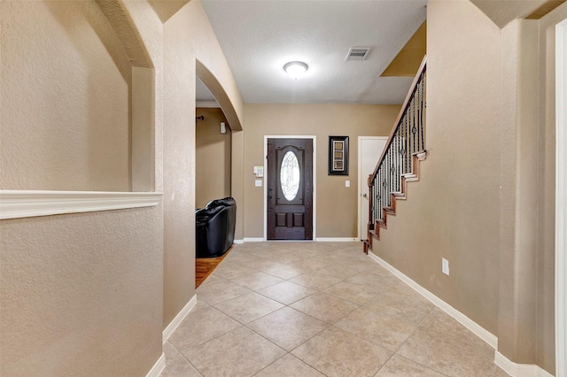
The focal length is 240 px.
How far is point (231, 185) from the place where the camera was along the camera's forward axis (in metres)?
4.67

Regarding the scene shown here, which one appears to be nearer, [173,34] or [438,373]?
[438,373]

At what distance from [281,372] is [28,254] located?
4.20ft

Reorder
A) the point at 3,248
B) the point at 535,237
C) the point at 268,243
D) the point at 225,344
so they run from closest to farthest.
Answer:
the point at 3,248 → the point at 535,237 → the point at 225,344 → the point at 268,243

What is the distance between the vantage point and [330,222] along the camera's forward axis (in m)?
4.75

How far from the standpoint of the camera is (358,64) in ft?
10.8

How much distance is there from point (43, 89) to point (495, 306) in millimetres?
2552

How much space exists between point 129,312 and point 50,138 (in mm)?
811

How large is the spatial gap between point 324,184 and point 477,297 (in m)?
3.22

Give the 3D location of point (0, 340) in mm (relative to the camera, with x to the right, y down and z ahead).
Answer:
(-695, 373, 591)

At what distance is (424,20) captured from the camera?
2.43 meters

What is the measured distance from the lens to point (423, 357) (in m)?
1.46

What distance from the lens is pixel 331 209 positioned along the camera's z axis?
187 inches

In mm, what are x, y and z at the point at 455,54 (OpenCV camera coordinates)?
(1347, -1049, 1882)

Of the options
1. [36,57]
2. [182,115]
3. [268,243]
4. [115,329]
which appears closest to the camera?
[36,57]

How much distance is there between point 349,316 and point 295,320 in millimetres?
442

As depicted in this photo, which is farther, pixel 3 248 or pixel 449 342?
pixel 449 342

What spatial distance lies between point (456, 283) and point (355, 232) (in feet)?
9.42

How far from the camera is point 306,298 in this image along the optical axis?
2248 millimetres

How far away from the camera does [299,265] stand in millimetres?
3232

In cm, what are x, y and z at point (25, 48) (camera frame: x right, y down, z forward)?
(-83, -45, 78)

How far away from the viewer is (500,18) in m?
1.39

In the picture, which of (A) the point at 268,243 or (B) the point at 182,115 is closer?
(B) the point at 182,115
